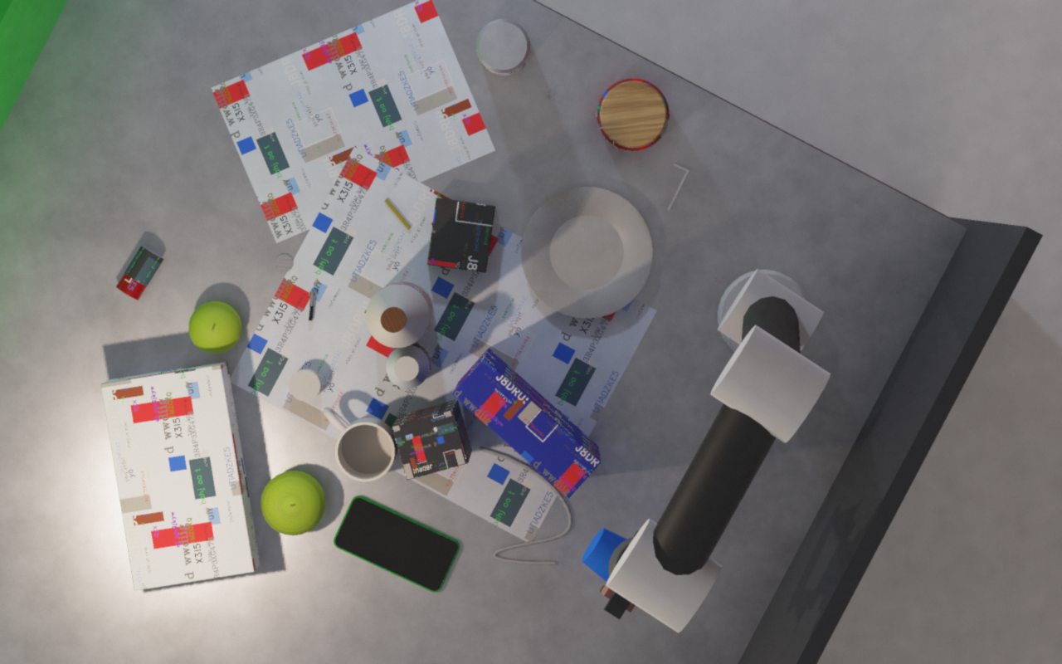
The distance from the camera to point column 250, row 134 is 4.97 m.
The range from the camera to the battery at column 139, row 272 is 4.95 m.
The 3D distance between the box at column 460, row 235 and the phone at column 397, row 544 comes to 0.40 m.
